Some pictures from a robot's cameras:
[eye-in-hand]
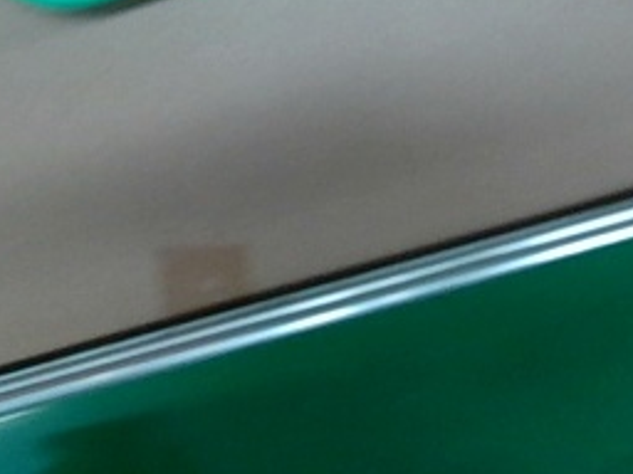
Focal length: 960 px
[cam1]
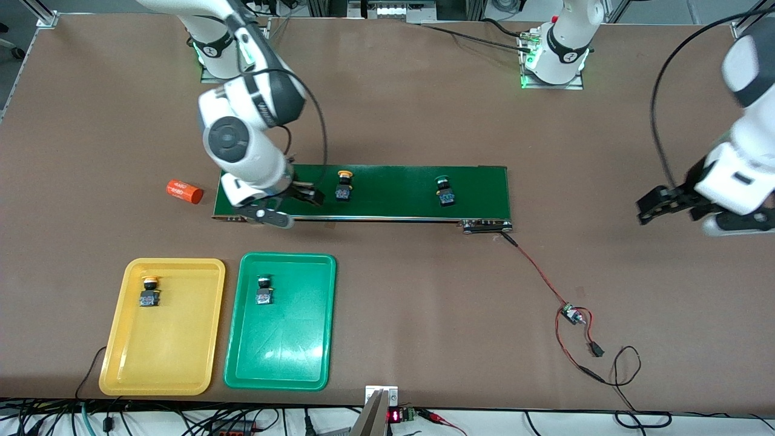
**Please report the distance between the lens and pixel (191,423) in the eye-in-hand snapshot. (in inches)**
9.5 inches

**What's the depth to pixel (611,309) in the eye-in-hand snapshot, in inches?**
9.0 inches

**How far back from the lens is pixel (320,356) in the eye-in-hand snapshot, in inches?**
9.2 inches

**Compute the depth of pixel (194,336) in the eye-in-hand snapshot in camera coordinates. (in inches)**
9.7 inches

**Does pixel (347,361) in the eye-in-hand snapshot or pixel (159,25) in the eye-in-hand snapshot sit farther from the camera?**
pixel (159,25) in the eye-in-hand snapshot

